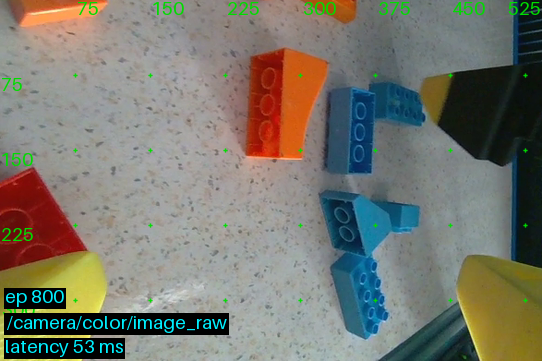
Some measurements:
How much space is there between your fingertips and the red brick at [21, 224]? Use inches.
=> 4.0
